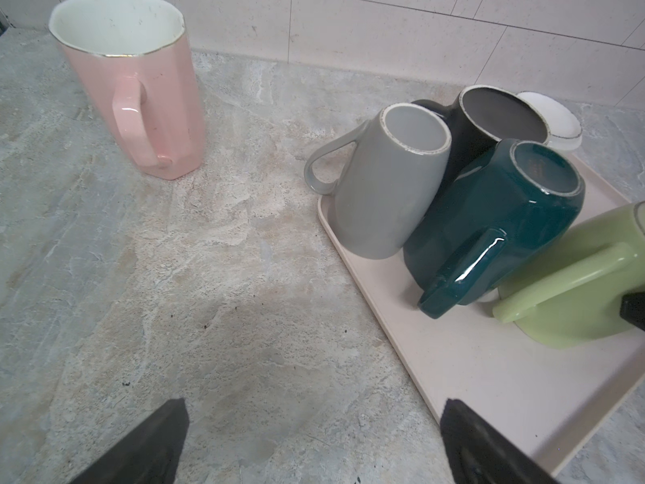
Query: Which one is farther, camera-wise: point (x=435, y=380) or point (x=420, y=251)?
a) point (x=435, y=380)
b) point (x=420, y=251)
Result: b
Query: What's the z-distance of point (x=275, y=232) from the camera?
a) 38.1 centimetres
b) 25.6 centimetres
Result: b
Query: Point (x=504, y=22): more than 30 centimetres from the lens or not?
a) Yes
b) No
Result: a
Query: Depth of point (x=543, y=384) from the viewer?
a) 11.2 centimetres
b) 8.0 centimetres
c) 22.1 centimetres
d) 15.7 centimetres
Result: c
Query: How far off is point (x=275, y=232) from point (x=265, y=294)?
a) 1.7 centimetres
b) 3.9 centimetres
c) 2.6 centimetres
d) 6.0 centimetres
Result: d
Query: How much more remote from the camera is point (x=265, y=294) than point (x=363, y=433)?
a) 2.1 centimetres
b) 4.0 centimetres
Result: b
Query: Length of the straight line joining point (x=504, y=22) and point (x=543, y=384)?
a) 48.7 centimetres
b) 26.1 centimetres
Result: a
